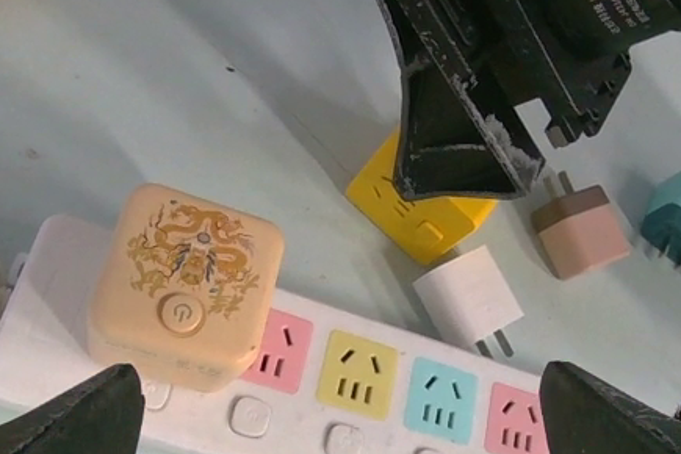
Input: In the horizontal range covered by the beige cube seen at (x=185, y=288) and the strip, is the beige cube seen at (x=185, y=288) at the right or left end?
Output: left
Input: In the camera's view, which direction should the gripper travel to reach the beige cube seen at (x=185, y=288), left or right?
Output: left
